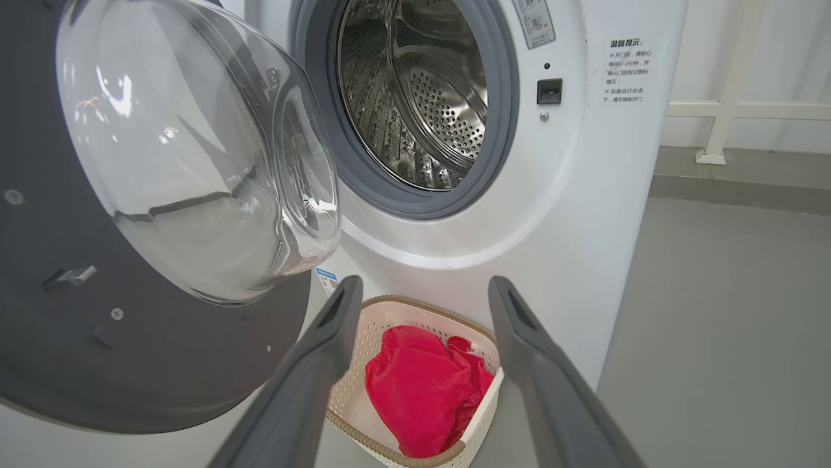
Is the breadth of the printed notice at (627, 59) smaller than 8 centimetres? yes
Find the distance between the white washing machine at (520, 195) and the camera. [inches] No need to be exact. 15 inches
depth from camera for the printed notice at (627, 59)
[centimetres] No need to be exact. 24 centimetres
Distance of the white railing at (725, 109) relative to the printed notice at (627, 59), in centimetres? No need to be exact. 98 centimetres
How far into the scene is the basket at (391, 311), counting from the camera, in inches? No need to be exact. 24 inches
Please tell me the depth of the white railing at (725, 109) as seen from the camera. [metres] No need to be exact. 0.86 metres
